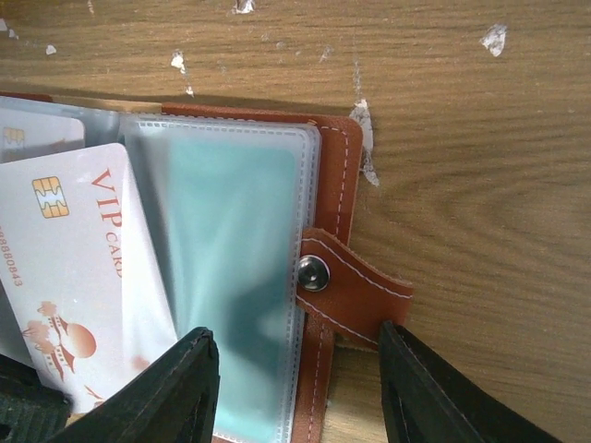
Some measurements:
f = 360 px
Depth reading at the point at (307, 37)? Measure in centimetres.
9.7
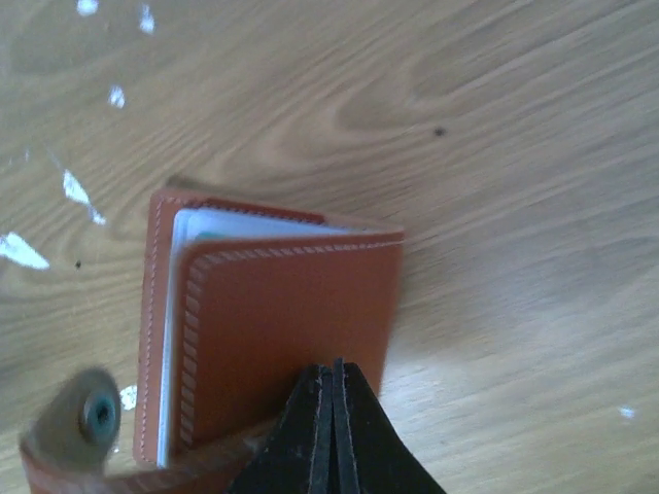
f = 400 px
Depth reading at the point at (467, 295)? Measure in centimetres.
12.9
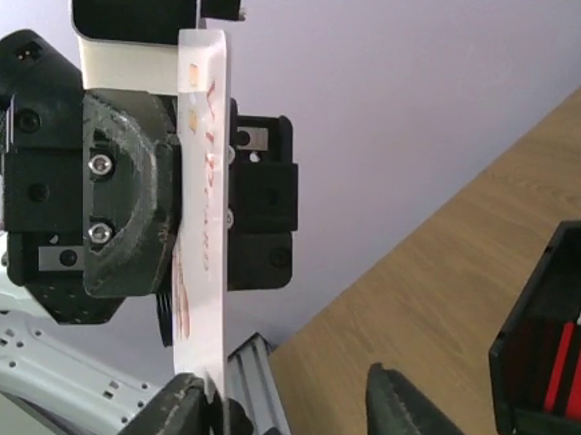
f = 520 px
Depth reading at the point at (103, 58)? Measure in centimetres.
17.6
